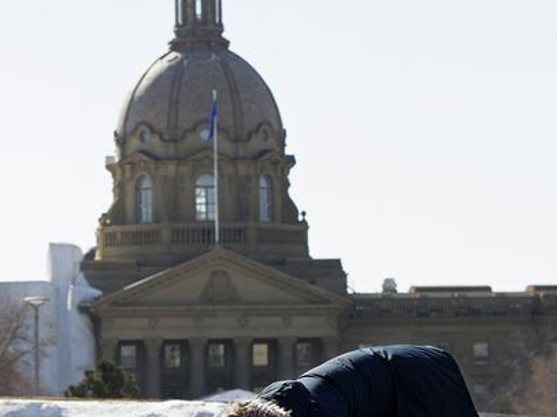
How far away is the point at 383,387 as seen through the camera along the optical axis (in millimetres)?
9979

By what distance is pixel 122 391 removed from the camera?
61.1 m

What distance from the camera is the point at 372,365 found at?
32.8 feet

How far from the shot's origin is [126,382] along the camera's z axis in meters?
63.0

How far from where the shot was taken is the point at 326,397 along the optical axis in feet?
31.5

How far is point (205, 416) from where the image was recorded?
90.7 feet

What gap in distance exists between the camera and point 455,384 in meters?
10.1

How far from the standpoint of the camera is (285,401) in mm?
9498
